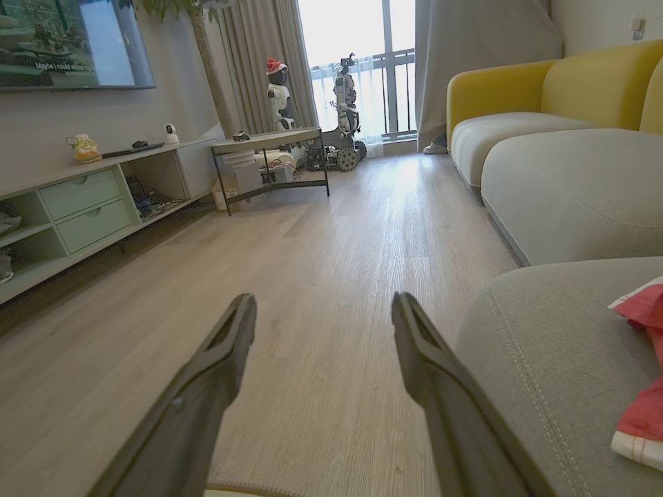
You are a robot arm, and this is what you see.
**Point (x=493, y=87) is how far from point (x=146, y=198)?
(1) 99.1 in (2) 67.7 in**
1

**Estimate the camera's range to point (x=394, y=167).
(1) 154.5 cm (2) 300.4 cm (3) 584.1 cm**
2

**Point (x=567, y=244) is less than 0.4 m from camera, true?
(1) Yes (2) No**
2

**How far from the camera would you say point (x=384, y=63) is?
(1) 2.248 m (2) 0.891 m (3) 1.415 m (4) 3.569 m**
4

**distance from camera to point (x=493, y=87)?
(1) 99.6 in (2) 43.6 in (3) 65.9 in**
1

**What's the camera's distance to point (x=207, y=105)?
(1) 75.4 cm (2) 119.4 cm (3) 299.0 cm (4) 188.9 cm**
3

